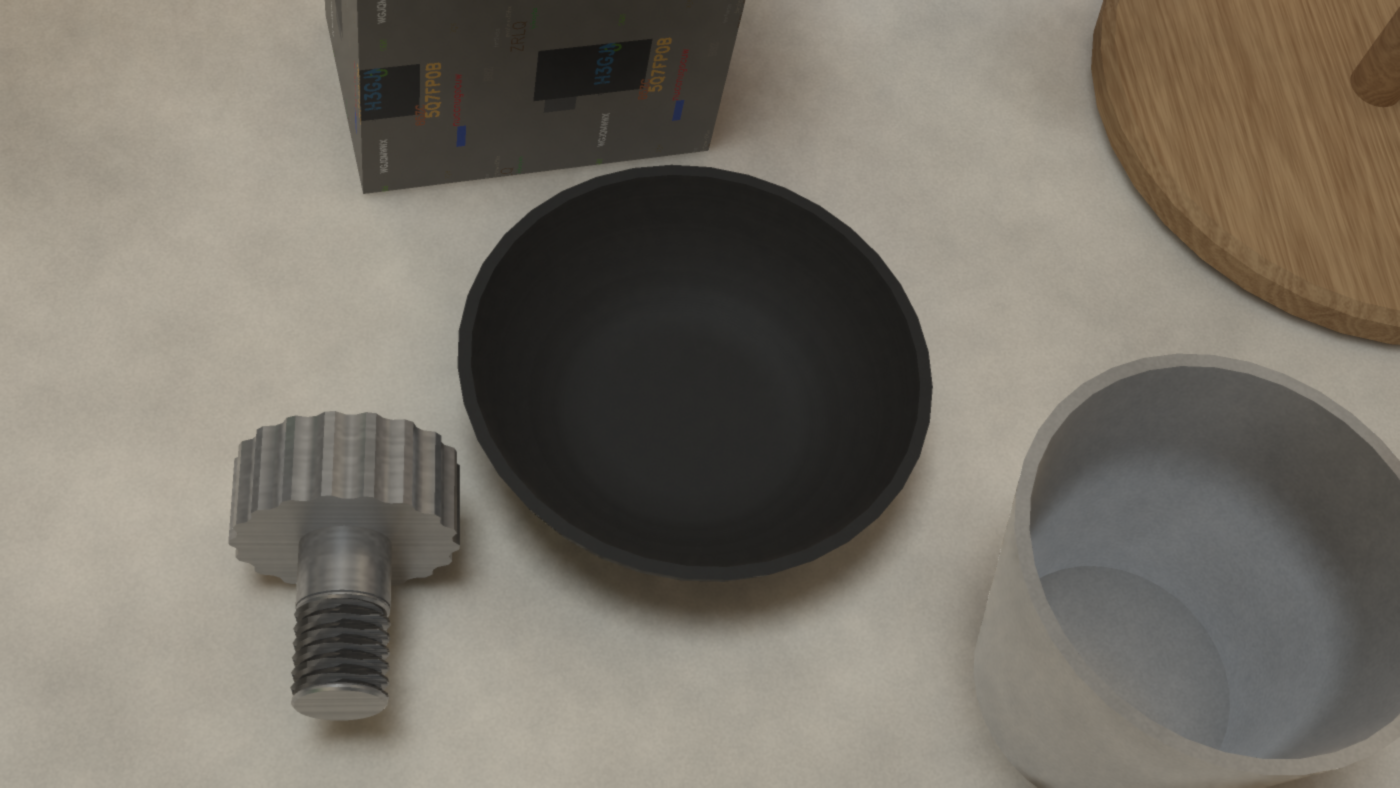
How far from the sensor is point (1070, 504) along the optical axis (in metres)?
0.395

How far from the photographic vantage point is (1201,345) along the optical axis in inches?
18.21

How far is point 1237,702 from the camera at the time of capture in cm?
40.5

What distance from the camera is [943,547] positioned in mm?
422

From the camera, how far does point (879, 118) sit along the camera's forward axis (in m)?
0.484

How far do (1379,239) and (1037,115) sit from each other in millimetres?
97

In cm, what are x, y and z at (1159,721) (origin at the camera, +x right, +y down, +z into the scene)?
(10.5, 7.5, 40.4)

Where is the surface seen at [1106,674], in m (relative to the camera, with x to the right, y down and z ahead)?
(0.094, 0.065, 0.407)

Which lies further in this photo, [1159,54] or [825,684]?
[1159,54]

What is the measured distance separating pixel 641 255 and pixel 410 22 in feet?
0.266

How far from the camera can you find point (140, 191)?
43.8 cm

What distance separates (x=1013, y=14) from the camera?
0.511 meters

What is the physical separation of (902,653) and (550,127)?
6.14 inches

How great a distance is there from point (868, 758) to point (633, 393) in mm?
103

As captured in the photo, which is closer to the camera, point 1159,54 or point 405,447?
point 405,447

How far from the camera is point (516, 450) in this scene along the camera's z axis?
400 millimetres

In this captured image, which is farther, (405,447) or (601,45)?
(601,45)
